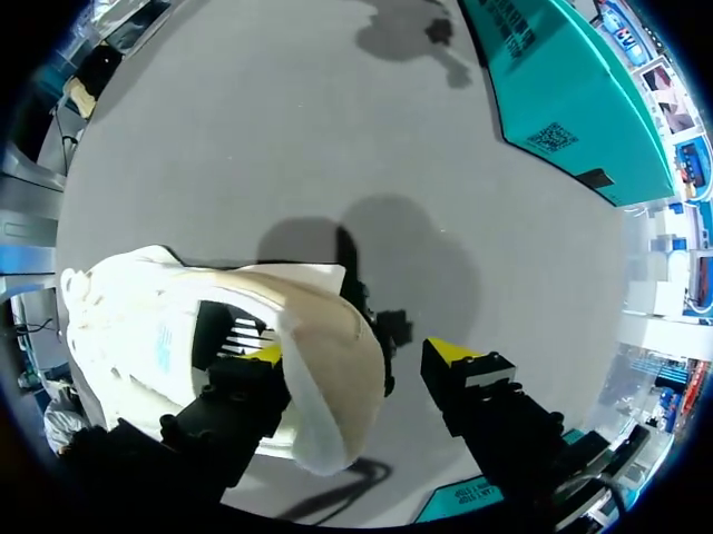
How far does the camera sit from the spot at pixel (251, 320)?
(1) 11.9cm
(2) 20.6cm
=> 1
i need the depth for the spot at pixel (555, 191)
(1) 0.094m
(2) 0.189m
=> 2
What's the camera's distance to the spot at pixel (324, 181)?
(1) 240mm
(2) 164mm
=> 2
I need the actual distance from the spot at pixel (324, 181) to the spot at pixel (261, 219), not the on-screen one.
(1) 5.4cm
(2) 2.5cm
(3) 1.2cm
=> 1
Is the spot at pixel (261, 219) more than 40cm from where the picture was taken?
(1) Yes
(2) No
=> 2
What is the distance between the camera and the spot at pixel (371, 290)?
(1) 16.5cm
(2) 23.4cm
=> 1
